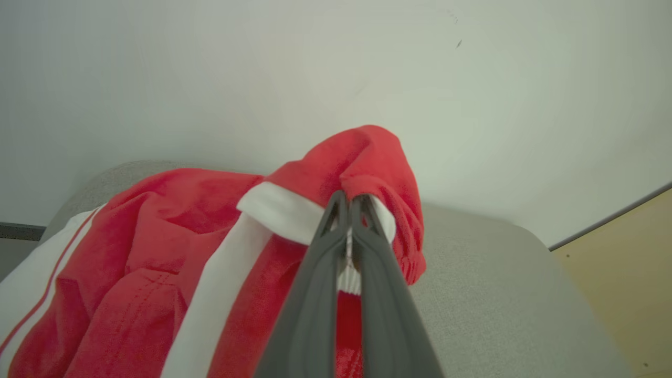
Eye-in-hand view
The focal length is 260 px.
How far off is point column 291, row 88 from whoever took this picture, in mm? Estimated at 296 millimetres.
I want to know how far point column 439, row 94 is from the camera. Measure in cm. Point column 439, row 94 sits about 35.4 centimetres away.
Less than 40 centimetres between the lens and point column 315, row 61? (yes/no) yes
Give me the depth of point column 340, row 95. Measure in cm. That's 30.9 centimetres.
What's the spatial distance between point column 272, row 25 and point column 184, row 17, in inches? Roughly 3.1 inches.
